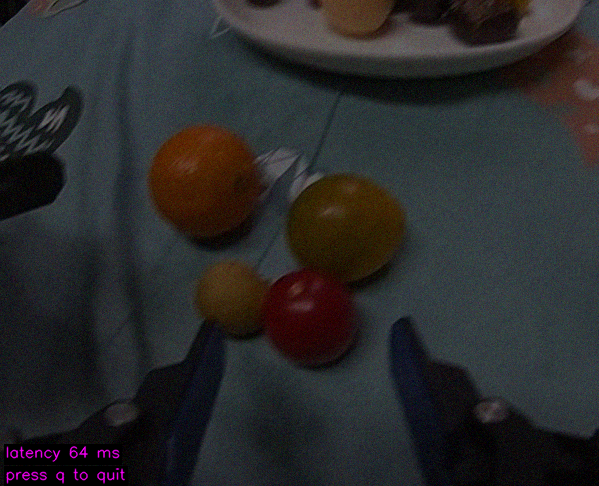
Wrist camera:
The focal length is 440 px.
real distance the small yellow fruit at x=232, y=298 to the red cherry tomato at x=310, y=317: 3.0 cm
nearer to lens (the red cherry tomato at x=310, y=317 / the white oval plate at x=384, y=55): the red cherry tomato
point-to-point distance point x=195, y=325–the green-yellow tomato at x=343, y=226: 7.1 cm
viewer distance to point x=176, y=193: 16.3 cm
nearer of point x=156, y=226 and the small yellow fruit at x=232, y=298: the small yellow fruit at x=232, y=298
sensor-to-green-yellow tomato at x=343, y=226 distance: 14.2 cm
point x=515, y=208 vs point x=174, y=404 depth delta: 8.3 cm
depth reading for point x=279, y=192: 19.4 cm
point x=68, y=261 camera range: 19.3 cm
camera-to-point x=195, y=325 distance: 16.5 cm
